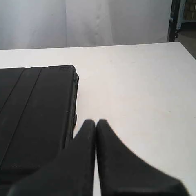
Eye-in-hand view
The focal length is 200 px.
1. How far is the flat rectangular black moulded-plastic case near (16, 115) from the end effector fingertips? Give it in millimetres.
234
